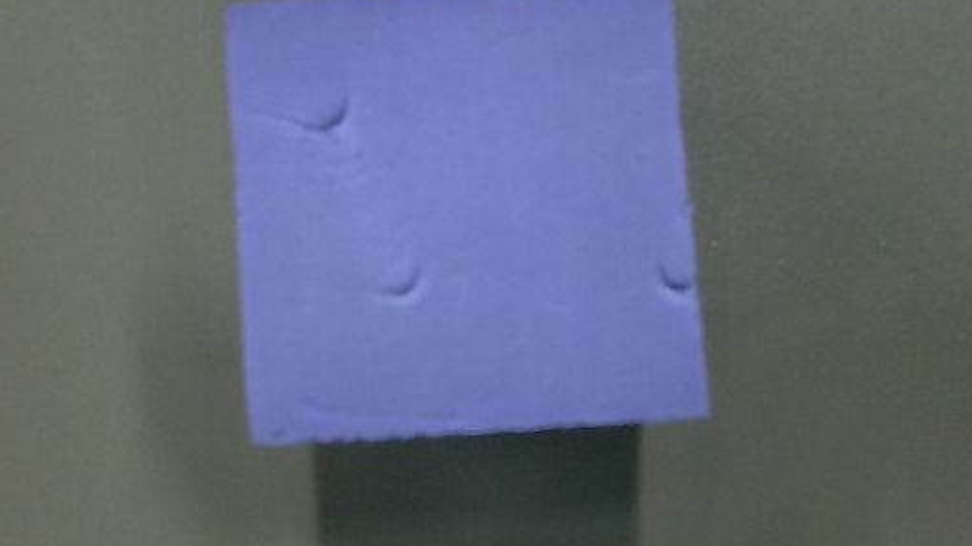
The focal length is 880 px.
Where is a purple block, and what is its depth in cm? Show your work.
Pixel: (463, 207)
Endpoints: (239, 225), (687, 196)
Size in pixels = sqrt((687 - 239)**2 + (225 - 196)**2) = 449 px
Physical size ~ 5.9 cm
Distance = focal length * physical size / size in pixels = 880 * 5.9 / 449 = 11.6 cm
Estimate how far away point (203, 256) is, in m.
0.175
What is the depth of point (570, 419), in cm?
11.2
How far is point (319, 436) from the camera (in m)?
0.114
